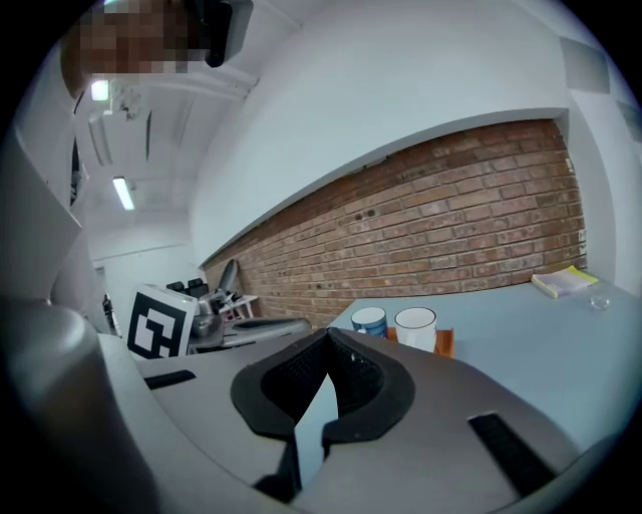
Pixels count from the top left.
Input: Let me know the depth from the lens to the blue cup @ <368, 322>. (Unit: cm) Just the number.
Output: 29.2
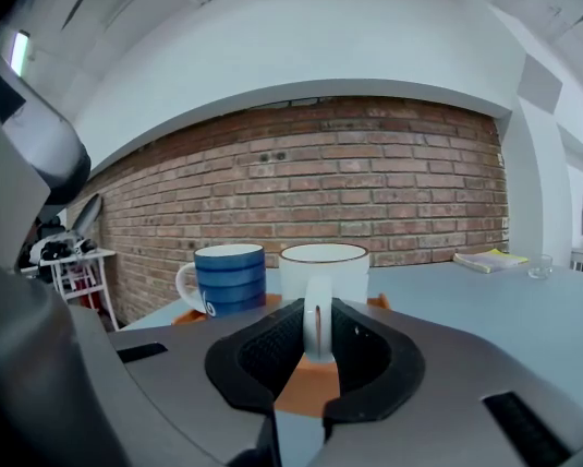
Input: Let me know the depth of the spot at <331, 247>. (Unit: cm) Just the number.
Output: 15.3
